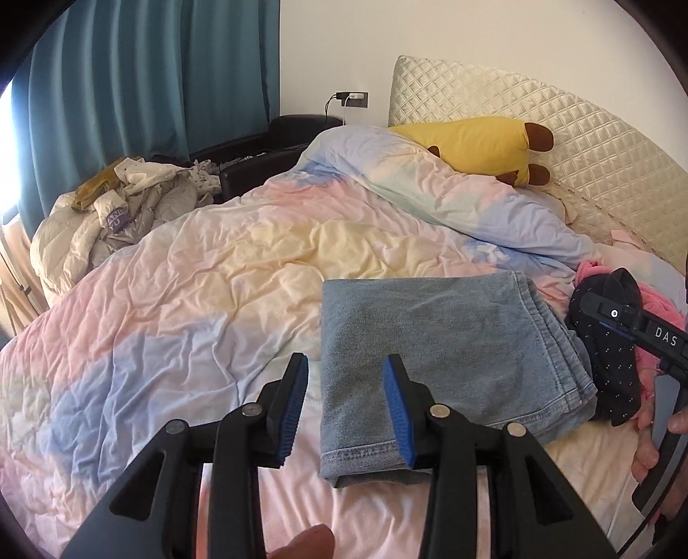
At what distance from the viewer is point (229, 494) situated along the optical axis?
0.047m

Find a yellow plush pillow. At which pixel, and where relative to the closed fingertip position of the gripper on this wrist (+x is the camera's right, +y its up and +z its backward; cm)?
(473, 142), offset (34.5, 43.5, -41.9)

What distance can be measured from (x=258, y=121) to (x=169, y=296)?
5.140 feet

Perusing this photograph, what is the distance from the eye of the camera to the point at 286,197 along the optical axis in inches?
24.00

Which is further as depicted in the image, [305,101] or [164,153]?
[305,101]

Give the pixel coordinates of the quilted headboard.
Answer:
[559,142]

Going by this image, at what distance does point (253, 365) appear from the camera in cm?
32.6

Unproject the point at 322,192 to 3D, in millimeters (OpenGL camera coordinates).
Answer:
(-55, 267, -656)

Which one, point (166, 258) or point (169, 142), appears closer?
point (166, 258)

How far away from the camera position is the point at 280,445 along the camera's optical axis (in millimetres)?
73

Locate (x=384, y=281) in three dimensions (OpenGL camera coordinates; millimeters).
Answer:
(54, 16, -341)

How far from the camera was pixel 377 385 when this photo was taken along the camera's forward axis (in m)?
0.243

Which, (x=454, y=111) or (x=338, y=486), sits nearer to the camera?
(x=338, y=486)

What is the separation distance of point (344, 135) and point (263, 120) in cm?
109.9

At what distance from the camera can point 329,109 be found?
120.5 centimetres

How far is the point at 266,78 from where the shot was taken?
4.020 ft

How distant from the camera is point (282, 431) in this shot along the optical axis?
0.078 m

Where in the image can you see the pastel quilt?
(194, 280)

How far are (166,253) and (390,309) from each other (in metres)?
0.466

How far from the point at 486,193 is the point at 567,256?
22.8 cm
